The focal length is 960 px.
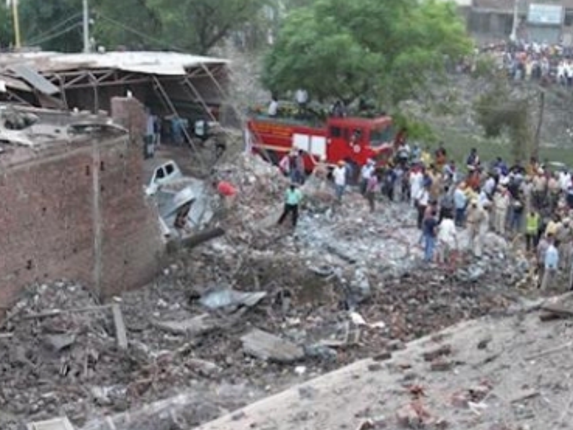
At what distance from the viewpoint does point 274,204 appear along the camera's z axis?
2072cm

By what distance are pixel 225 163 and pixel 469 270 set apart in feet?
28.0

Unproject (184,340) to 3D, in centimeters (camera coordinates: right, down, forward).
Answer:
(-151, 188, 1436)

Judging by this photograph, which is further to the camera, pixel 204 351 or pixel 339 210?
pixel 339 210

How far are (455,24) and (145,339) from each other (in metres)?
15.9

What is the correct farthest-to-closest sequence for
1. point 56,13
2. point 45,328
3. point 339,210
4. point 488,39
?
point 488,39 > point 56,13 > point 339,210 > point 45,328

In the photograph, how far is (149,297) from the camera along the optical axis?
15777 mm

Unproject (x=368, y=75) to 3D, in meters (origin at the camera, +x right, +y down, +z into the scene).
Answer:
(2.21, -3.67, 25.54)

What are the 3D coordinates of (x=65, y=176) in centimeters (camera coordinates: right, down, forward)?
(-326, -56, 1462)

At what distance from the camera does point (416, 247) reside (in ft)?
57.7

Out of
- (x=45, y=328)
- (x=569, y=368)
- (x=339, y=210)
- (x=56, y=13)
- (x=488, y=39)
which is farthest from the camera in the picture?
(x=488, y=39)

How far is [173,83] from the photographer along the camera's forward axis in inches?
1015

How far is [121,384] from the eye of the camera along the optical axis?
13.2 metres

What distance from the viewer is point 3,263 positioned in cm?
1389

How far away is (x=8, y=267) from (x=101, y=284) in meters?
1.98

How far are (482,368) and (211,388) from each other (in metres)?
5.67

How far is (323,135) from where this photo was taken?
81.2ft

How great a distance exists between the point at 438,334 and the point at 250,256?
750 centimetres

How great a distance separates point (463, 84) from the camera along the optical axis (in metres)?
42.6

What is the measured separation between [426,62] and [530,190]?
7.18 m

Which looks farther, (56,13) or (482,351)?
(56,13)

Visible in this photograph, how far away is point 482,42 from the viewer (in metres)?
52.2

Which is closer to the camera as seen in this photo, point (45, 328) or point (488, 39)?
point (45, 328)
